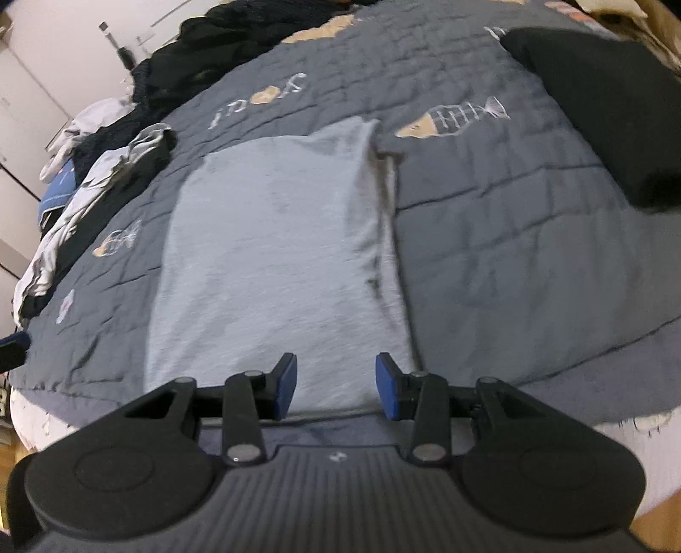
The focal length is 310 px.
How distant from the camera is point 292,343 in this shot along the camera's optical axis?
237mm

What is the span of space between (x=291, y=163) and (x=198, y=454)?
1.038 ft

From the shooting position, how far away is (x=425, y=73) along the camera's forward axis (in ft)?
1.230

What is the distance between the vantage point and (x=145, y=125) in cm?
69.5

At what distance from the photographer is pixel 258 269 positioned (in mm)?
278

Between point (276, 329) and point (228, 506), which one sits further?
point (276, 329)

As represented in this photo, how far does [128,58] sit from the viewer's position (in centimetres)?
131.4

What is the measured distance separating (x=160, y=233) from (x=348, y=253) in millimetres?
317

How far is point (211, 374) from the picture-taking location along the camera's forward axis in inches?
9.67

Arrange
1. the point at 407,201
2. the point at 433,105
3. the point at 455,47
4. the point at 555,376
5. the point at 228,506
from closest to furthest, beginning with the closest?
the point at 228,506, the point at 555,376, the point at 407,201, the point at 433,105, the point at 455,47

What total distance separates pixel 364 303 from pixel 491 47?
48.6 centimetres

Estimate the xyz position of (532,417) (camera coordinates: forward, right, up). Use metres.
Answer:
(0.068, 0.052, -0.035)

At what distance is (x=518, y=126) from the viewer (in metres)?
0.269

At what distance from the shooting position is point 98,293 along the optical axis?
0.407 m

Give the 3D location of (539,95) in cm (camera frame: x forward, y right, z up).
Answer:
(28.6, 25.5, 24.2)

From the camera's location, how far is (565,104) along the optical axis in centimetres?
25.0

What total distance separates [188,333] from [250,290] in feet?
0.249

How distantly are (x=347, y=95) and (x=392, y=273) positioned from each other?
32.4 centimetres

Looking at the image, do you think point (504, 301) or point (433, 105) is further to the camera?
point (433, 105)

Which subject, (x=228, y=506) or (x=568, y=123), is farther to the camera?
(x=568, y=123)

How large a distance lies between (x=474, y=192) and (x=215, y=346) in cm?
26.5

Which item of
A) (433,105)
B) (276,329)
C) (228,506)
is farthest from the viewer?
(433,105)

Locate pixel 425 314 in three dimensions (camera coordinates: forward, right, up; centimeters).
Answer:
(22.8, 6.5, -2.0)
